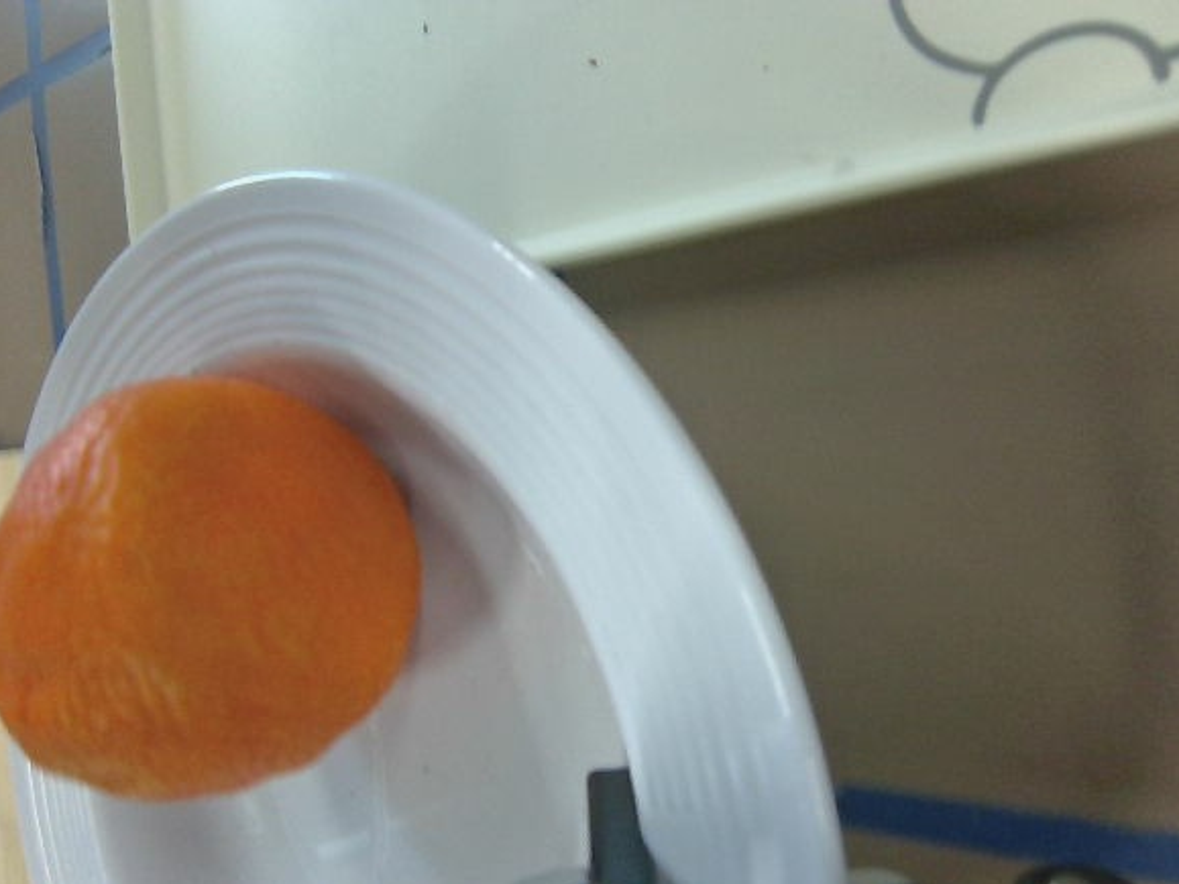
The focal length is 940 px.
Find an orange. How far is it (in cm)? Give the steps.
Position in the image: (196, 595)
Edges: (195, 377), (195, 795)
Apparent span = 795 − 377 = 418 px
Actual span ≈ 7.0 cm
Depth = focal length × actual span ÷ apparent span = 940 × 7.0 ÷ 418 = 15.7 cm
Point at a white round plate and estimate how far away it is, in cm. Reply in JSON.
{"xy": [599, 630], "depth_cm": 13.0}
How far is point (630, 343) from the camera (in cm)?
22.7
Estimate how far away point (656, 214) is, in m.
0.218
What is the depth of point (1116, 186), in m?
0.167
